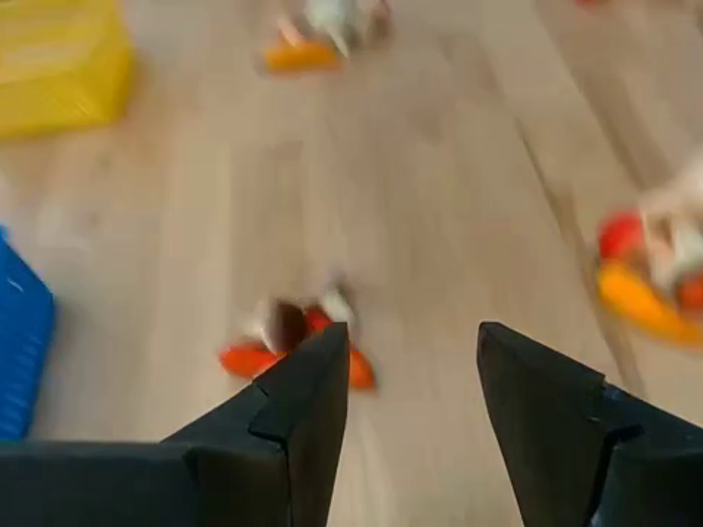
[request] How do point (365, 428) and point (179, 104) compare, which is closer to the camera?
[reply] point (365, 428)
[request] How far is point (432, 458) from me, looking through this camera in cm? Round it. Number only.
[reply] 21
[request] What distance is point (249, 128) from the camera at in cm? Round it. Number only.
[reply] 35
